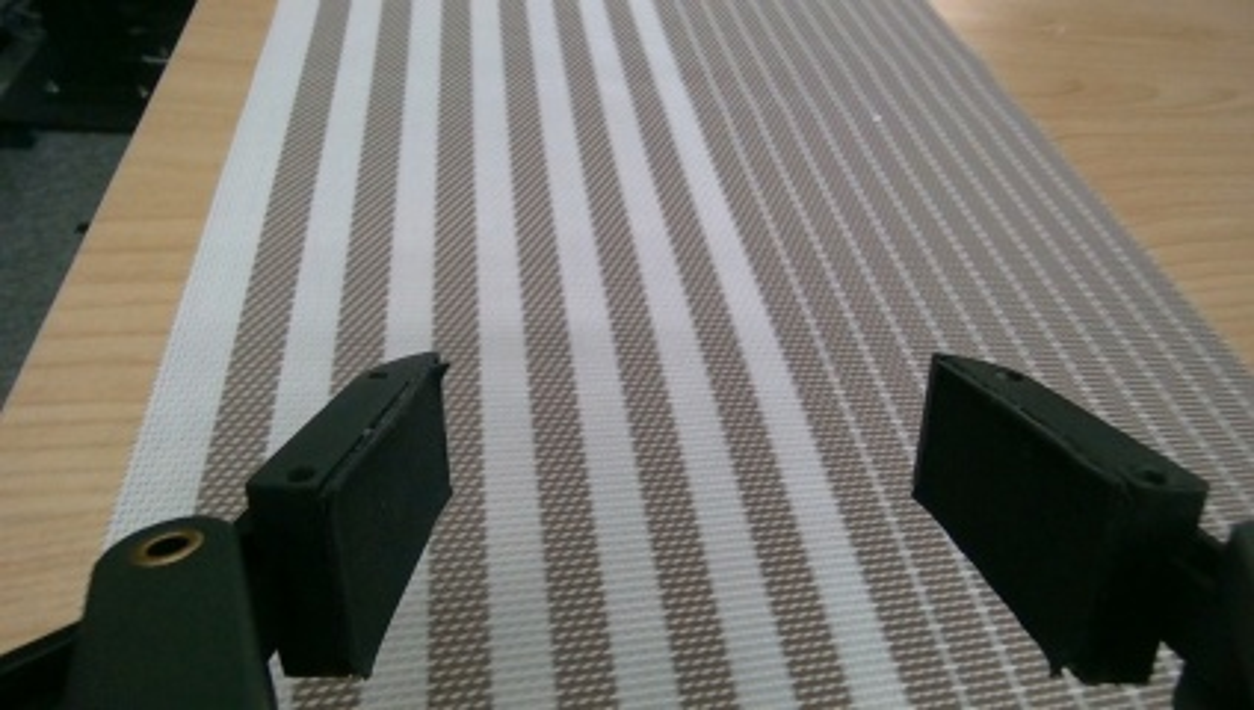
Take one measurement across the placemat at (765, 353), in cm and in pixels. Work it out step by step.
Real span ~ 29.9 cm
Edge pixels: (167, 353), (1228, 353)
Span in pixels = 1228 - 167 = 1061 px
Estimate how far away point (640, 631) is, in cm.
12.5
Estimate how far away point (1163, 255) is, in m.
0.225
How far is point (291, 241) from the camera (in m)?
0.173
